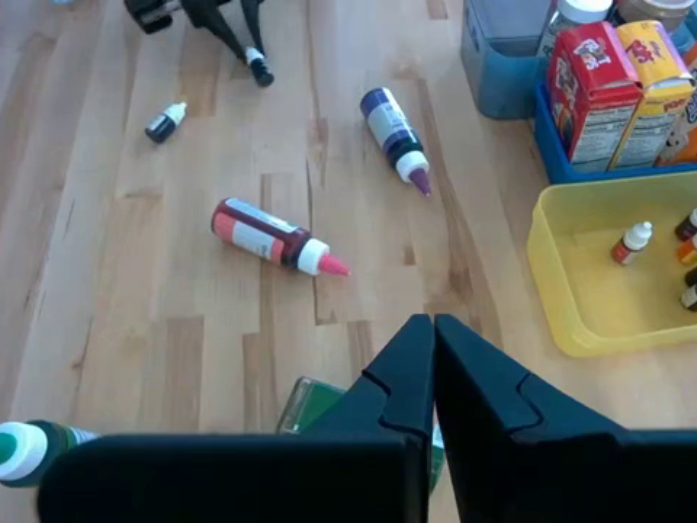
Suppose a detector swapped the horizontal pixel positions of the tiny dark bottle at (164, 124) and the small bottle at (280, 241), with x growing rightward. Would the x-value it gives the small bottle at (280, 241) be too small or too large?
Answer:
too small
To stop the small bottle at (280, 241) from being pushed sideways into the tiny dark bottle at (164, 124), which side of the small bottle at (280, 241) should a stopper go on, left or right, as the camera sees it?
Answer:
left
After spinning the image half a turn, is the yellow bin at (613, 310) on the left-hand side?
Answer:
yes
